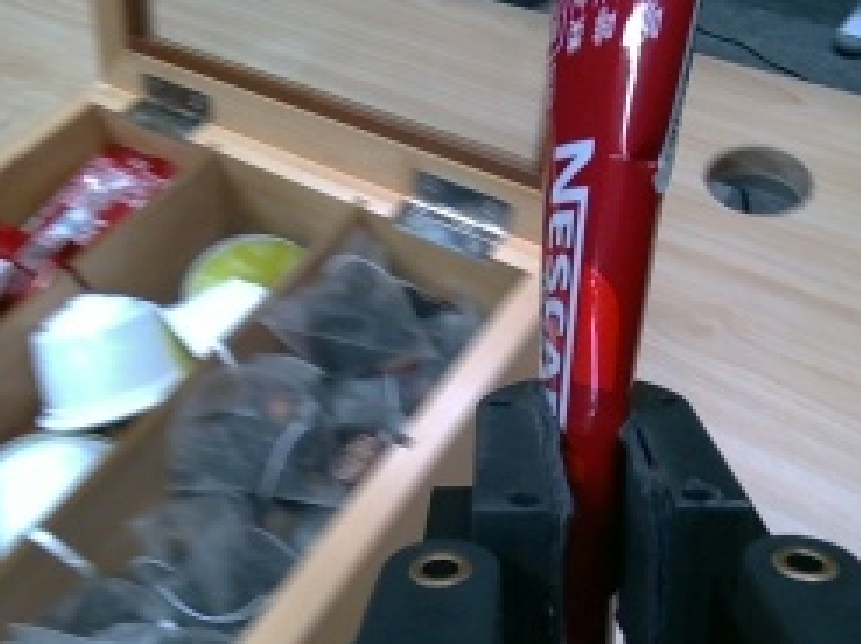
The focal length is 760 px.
Q: To shove the white creamer cup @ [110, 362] toward the middle of the image, which side of it do you press on, left or right?
A: left
Q: Which side edge of the image is the white creamer cup close to, right or left?
A: left
